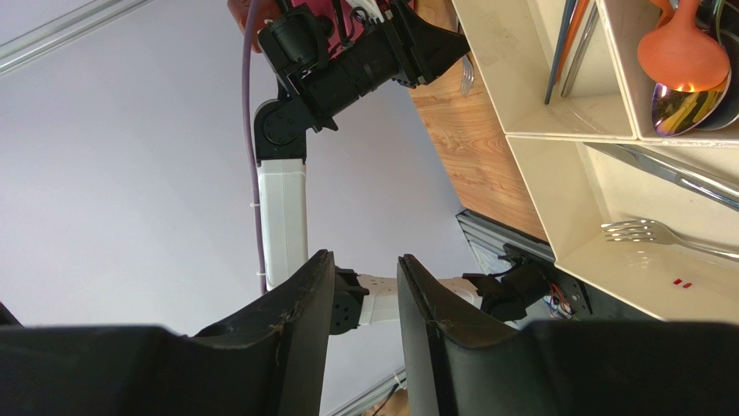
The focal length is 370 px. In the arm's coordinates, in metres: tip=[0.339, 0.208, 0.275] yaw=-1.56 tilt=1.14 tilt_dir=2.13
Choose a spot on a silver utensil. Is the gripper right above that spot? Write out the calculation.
Silver utensil: at (691, 178)
Spot straight below the gripper: (730, 47)
Gap right in the image ≈ 0.065 m, after correcting for the viewing angle (in raw pixels, the point is left of the landing spot)
Gap up in the image ≈ -0.133 m
Image right, in the arm's axes = (cos(yaw), sin(yaw)) = (cos(-1.56), sin(-1.56)) = (0.011, -1.000)
Image up, in the arm's axes = (-sin(yaw), cos(yaw)) = (1.000, 0.011)
Move = gap right × image right + gap up × image up = 0.065 × (0.011, -1.000) + (-0.133) × (1.000, 0.011) = (-0.132, -0.066) m
New position = tip + move = (0.339, 0.208) + (-0.132, -0.066) = (0.207, 0.142) m
Distance to move = √((-0.132)² + (-0.066)²) = 0.148 m
Lined up (within 0.02 m)? 0.148 ≥ 0.02, so no
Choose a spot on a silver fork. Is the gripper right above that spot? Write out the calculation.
Silver fork: at (637, 230)
Spot straight below the gripper: (730, 47)
Gap right in the image ≈ 0.100 m, after correcting for the viewing angle (in raw pixels, the point is left of the landing spot)
Gap up in the image ≈ -0.225 m
Image right, in the arm's axes = (cos(yaw), sin(yaw)) = (cos(-1.56), sin(-1.56)) = (0.011, -1.000)
Image up, in the arm's axes = (-sin(yaw), cos(yaw)) = (1.000, 0.011)
Move = gap right × image right + gap up × image up = 0.100 × (0.011, -1.000) + (-0.225) × (1.000, 0.011) = (-0.224, -0.102) m
New position = tip + move = (0.339, 0.208) + (-0.224, -0.102) = (0.115, 0.106) m
Distance to move = √((-0.224)² + (-0.102)²) = 0.246 m
Lined up (within 0.02 m)? 0.246 ≥ 0.02, so no
